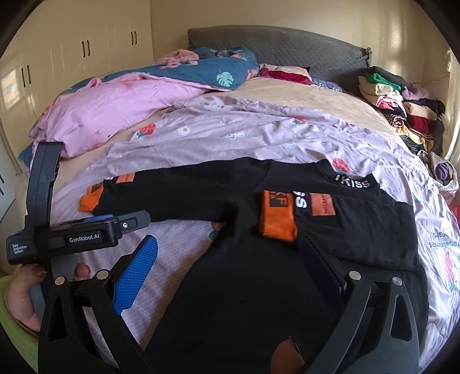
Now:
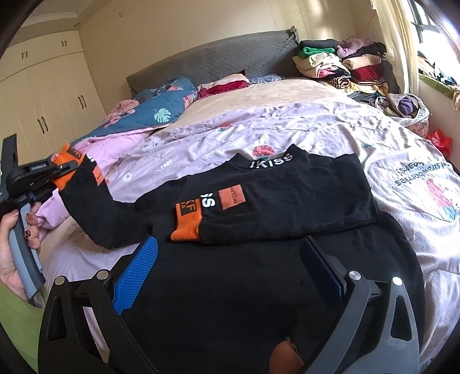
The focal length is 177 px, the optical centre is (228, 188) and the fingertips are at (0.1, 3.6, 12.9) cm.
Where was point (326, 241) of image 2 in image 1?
[385, 274]
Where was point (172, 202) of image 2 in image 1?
[254, 185]
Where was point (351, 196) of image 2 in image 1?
[405, 243]
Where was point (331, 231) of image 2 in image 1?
[390, 268]
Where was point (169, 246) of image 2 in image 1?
[253, 239]
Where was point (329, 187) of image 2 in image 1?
[393, 228]
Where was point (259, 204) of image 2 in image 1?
[347, 223]
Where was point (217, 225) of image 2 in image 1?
[311, 232]
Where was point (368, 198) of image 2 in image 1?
[415, 250]
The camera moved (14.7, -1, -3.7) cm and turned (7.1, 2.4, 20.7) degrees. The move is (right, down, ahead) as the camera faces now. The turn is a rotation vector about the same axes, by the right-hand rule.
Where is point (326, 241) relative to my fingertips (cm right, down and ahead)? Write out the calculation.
Match in image 1: (385, 274)
Lens distortion: too large to triangulate
Depth ≈ 20.0 cm
Right of the camera ≈ 12.9 cm
Down from the camera ≈ 7.0 cm
Offset = (right, down, depth) − fingertips = (12.9, 7.0, 20.0) − (0.1, 3.6, 12.9) = (12.8, 3.4, 7.1) cm
Would the fingertips close on that exact spot? no
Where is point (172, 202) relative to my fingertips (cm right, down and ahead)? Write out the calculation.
Match in image 1: (254, 185)
Lens distortion: small
Without the rotation = (254, 185) rotated by (-7.1, -2.4, -20.7) degrees = (248, 199)
Parallax in x = 248 − 172 = 76 px
Pixels from centre = 248 − 228 = 20 px
Depth = (focal length × move right − pixels from centre × move ahead) ÷ parallax = (177 × 14.7 − 20 × (-3.7)) ÷ 76 = (2601.9 − (-74)) ÷ 76 = 2675.9 ÷ 76 = 35.2 cm
Right of the camera ≈ -11.4 cm
Down from the camera ≈ 2.8 cm
Offset = (right, down, depth) − fingertips = (-11.4, 2.8, 35.2) − (0.1, 3.6, 12.9) = (-11.5, -0.8, 22.3) cm
Would the fingertips close on that exact spot? no
